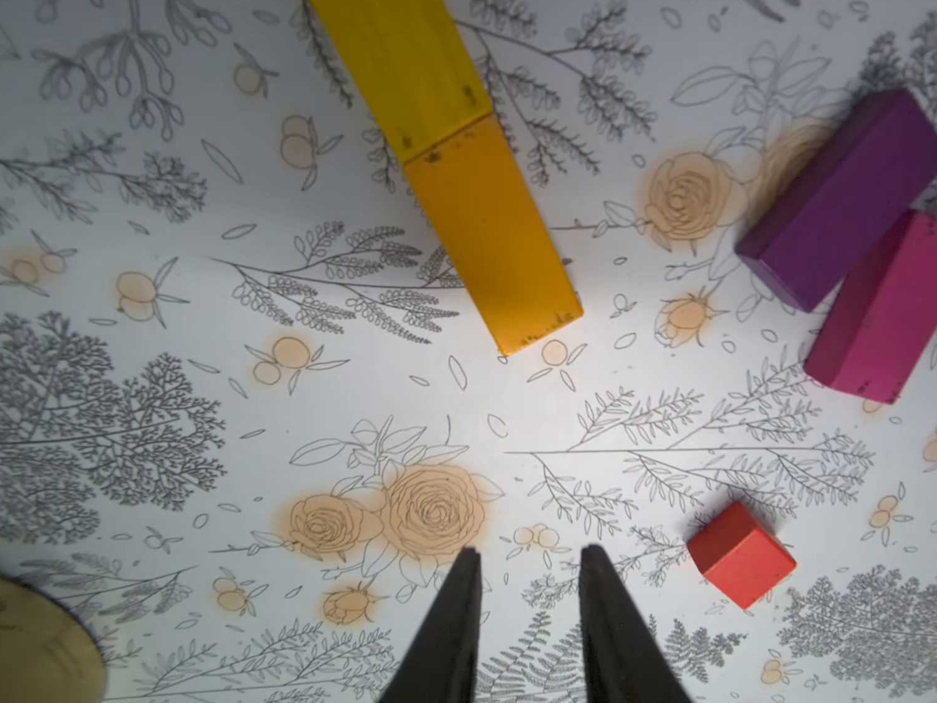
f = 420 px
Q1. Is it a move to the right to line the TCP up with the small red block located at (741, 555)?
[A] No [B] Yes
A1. B

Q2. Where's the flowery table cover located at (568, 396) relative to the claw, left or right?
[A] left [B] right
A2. B

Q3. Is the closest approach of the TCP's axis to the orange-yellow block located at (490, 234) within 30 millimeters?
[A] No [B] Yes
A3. A

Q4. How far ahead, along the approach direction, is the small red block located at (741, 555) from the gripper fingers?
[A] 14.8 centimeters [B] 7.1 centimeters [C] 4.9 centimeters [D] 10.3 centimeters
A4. C

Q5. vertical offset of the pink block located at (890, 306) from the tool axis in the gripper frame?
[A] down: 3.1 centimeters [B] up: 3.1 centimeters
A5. B

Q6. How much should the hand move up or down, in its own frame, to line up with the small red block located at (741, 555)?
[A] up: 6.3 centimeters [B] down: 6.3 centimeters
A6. B

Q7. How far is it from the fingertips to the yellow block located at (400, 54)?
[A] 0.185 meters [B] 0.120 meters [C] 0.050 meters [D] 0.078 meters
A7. B

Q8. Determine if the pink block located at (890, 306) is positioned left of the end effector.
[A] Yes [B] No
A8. B

